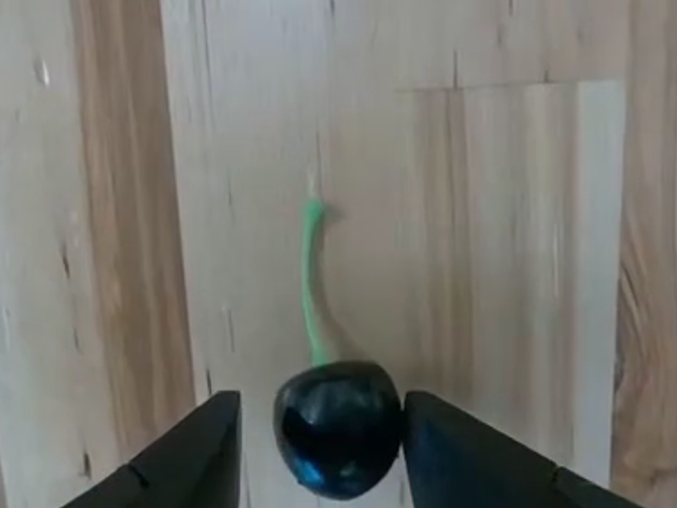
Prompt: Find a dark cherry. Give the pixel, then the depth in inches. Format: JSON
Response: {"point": [334, 429], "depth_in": 4.1}

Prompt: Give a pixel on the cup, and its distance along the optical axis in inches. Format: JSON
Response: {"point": null, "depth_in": null}

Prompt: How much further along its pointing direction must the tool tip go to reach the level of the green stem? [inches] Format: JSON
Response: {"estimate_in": 0.7}

